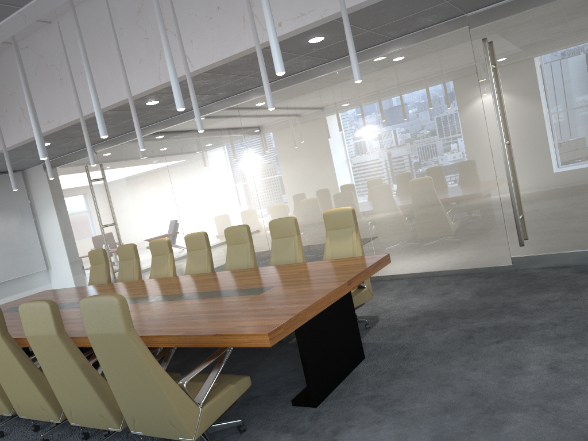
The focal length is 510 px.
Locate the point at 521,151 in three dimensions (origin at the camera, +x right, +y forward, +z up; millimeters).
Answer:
(2995, 6716, 913)

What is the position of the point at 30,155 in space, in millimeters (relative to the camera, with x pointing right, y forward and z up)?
(-5500, 10615, 1347)

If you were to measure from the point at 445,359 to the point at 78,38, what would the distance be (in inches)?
173

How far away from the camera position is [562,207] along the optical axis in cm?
658

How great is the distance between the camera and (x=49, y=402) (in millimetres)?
4334

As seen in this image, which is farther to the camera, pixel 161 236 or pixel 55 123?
pixel 161 236

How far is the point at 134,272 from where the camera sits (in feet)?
27.4

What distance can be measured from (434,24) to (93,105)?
4.63 meters

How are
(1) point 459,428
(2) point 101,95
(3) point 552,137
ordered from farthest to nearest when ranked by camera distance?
(2) point 101,95 > (3) point 552,137 > (1) point 459,428

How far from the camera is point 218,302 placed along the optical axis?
4.83m

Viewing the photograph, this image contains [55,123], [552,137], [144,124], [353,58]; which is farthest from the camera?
[144,124]

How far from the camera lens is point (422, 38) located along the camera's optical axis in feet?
23.1

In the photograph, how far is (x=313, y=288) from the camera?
4.53 metres

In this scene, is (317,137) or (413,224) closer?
(413,224)

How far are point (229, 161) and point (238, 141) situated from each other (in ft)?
1.35

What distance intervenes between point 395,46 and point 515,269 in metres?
3.54

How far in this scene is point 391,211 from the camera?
777 cm

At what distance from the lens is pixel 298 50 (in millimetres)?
6697

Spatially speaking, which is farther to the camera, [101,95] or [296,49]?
[101,95]

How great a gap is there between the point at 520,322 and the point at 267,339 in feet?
9.56

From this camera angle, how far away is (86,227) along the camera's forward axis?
38.5 ft

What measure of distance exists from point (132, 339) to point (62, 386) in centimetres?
119

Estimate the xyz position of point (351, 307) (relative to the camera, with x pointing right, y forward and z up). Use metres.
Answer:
(0.56, 4.96, -0.85)
